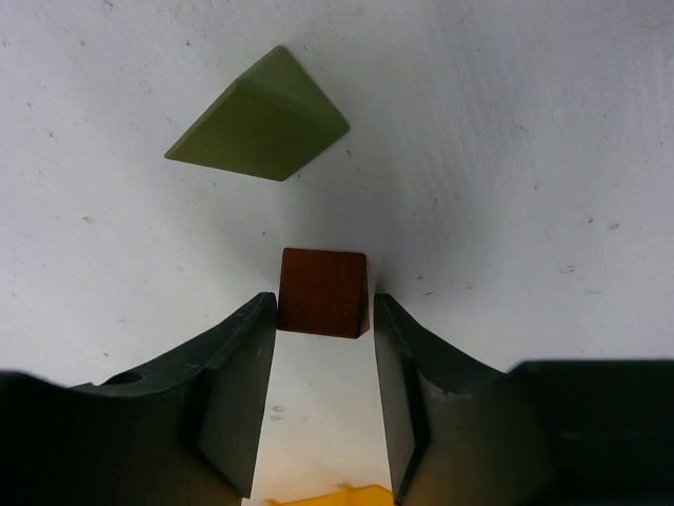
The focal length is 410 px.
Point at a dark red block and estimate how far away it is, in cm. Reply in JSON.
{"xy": [323, 284], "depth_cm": 13.9}
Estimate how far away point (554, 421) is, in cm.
3.3
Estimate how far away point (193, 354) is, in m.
0.09
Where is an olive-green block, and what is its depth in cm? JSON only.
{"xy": [272, 121], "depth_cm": 9.5}
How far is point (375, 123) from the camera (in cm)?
10.8
